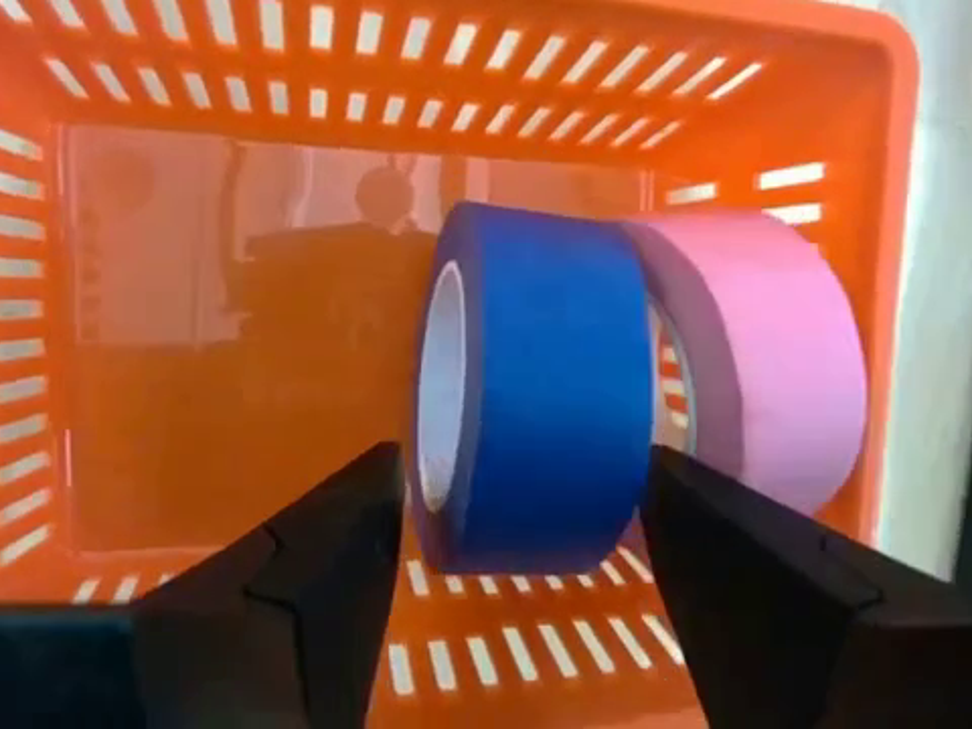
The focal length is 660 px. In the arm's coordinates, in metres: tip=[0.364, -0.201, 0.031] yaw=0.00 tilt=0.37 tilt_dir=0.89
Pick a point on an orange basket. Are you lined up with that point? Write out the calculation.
Orange basket: at (53, 458)
Where the gripper would land: (531, 475)
Offset right in the picture ≈ -0.084 m
Offset up in the picture ≈ -0.001 m
Picture right, in the arm's axes = (cos(yaw), sin(yaw)) = (cos(0.00), sin(0.00)) = (1.000, 0.000)
Picture up, in the arm's axes = (-sin(yaw), cos(yaw)) = (0.000, 1.000)
Move = offset right × picture right + offset up × picture up = -0.084 × (1.000, 0.000) + (-0.001) × (0.000, 1.000) = (-0.084, -0.001) m
New position = tip + move = (0.364, -0.201) + (-0.084, -0.001) = (0.280, -0.202) m
Distance to move = √((-0.084)² + (-0.001)²) = 0.084 m
Lined up (within 0.02 m)? 0.084 ≥ 0.02, so no
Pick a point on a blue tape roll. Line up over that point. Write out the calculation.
Blue tape roll: at (535, 393)
Where the gripper would land: (531, 475)
Offset right in the picture ≈ -0.008 m
Offset up in the picture ≈ 0.017 m
Picture right, in the arm's axes = (cos(yaw), sin(yaw)) = (cos(0.00), sin(0.00)) = (1.000, 0.000)
Picture up, in the arm's axes = (-sin(yaw), cos(yaw)) = (0.000, 1.000)
Move = offset right × picture right + offset up × picture up = -0.008 × (1.000, 0.000) + 0.017 × (0.000, 1.000) = (-0.008, 0.017) m
New position = tip + move = (0.364, -0.201) + (-0.008, 0.017) = (0.356, -0.184) m
Distance to move = √((-0.008)² + 0.017²) = 0.019 m
Lined up to begin with (within 0.02 m)? 0.019 < 0.02, so yes
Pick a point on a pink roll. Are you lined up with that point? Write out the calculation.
Pink roll: at (746, 292)
Where the gripper would land: (531, 475)
Offset right in the picture ≈ 0.024 m
Offset up in the picture ≈ 0.030 m
Picture right, in the arm's axes = (cos(yaw), sin(yaw)) = (cos(0.00), sin(0.00)) = (1.000, 0.000)
Picture up, in the arm's axes = (-sin(yaw), cos(yaw)) = (0.000, 1.000)
Move = offset right × picture right + offset up × picture up = 0.024 × (1.000, 0.000) + 0.030 × (0.000, 1.000) = (0.024, 0.030) m
New position = tip + move = (0.364, -0.201) + (0.024, 0.030) = (0.388, -0.171) m
Distance to move = √(0.024² + 0.030²) = 0.038 m
Lined up (within 0.02 m)? 0.038 ≥ 0.02, so no
